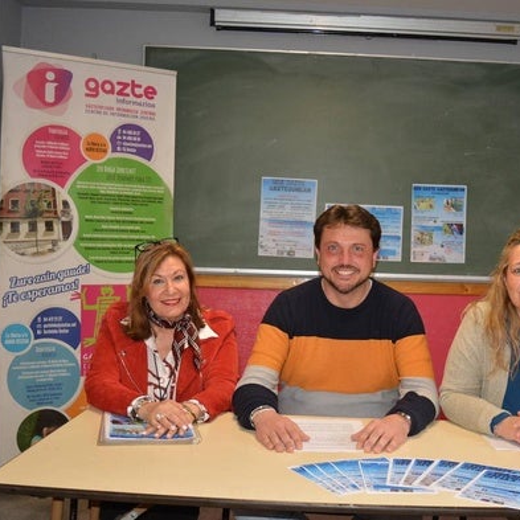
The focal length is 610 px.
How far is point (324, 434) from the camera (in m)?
1.798
